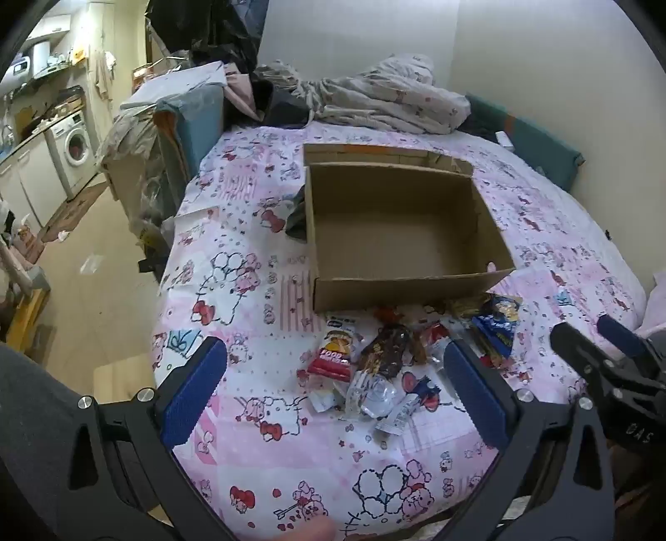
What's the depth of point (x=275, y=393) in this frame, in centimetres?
25.6cm
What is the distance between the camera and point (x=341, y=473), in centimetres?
19.2cm
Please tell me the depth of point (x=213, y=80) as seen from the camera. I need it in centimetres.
66.5cm
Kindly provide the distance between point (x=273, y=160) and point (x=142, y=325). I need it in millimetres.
778mm
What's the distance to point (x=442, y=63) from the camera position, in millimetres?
1313mm
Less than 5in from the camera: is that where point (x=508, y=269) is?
no
